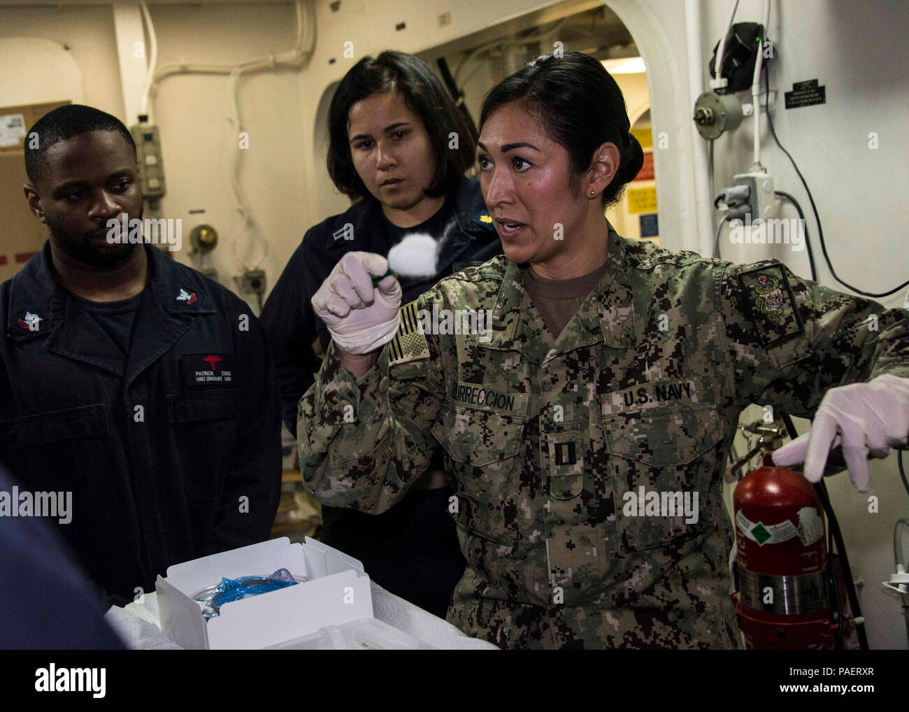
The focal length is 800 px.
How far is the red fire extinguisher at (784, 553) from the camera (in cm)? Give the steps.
Opposite edges: (770, 456), (785, 650)
Actual size ≈ 37.5 cm
Size in the image = √((785 − 770)² + (650 − 456)²) = 195 px
Distance = focal length × actual size / size in the image = 800 × 37.5 / 195 = 153.8 cm
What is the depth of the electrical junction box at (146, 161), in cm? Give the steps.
Opposite edges: (143, 122), (157, 199)
Actual size ≈ 23.5 cm
Size in the image = √((157 − 143)² + (199 − 122)²) = 78 px
Distance = focal length × actual size / size in the image = 800 × 23.5 / 78 = 241.0 cm
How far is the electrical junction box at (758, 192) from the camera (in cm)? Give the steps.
Opposite edges: (754, 170), (754, 220)
Actual size ≈ 10.3 cm
Size in the image = 220 − 170 = 50 px
Distance = focal length × actual size / size in the image = 800 × 10.3 / 50 = 164.8 cm
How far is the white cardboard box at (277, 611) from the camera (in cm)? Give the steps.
Opposite edges: (160, 622), (364, 570)
Actual size ≈ 23.7 cm
Size in the image = √((364 − 160)² + (622 − 570)²) = 211 px
Distance = focal length × actual size / size in the image = 800 × 23.7 / 211 = 89.9 cm
